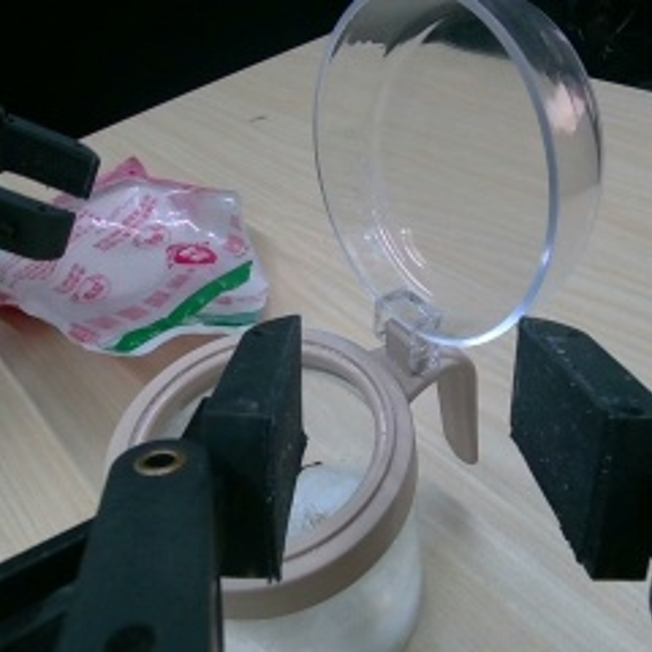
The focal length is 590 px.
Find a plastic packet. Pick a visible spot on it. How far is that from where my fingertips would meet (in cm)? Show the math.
Where the fingertips would meet: pixel (404, 359), depth ≈ 11.2 cm
Plastic packet: pixel (156, 278), depth ≈ 28.6 cm
Ahead = object depth - fingertip depth = 28.6 - 11.2 = 17.4 cm
Right of the fingertips ≈ -10.6 cm
Down from the fingertips ≈ -2.9 cm
Straight-line distance = sqrt(ahead^2 + right^2 + down^2) = sqrt(17.4^2 + (-10.6)^2 + (-2.9)^2) = 20.6 cm
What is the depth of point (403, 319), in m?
0.157
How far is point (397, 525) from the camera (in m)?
0.142
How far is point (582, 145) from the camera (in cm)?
10.4
